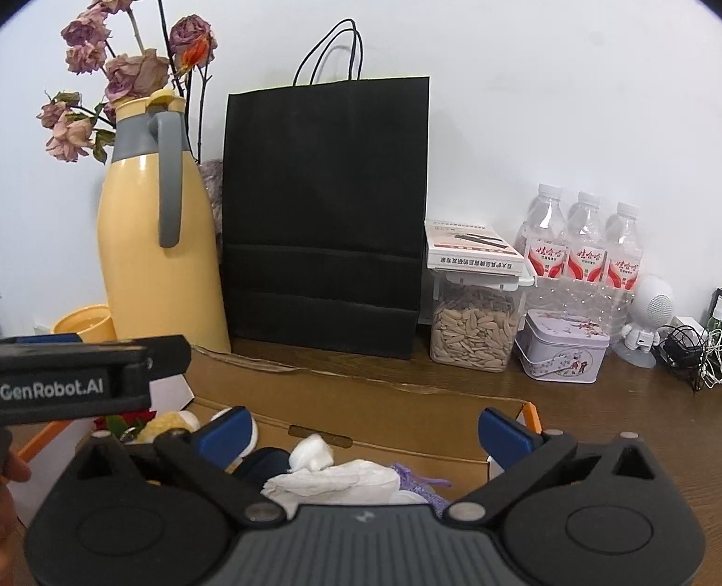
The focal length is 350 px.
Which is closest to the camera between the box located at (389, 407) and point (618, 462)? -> It's point (618, 462).
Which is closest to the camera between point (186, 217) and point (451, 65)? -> It's point (186, 217).
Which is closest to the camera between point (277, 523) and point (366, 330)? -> It's point (277, 523).
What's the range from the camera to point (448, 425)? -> 9.8 inches or so.
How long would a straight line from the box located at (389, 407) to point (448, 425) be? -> Somewhere around 1.9 inches.
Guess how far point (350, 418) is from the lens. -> The depth is 10.7 inches.
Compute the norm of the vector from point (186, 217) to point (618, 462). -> It's about 14.1 inches.
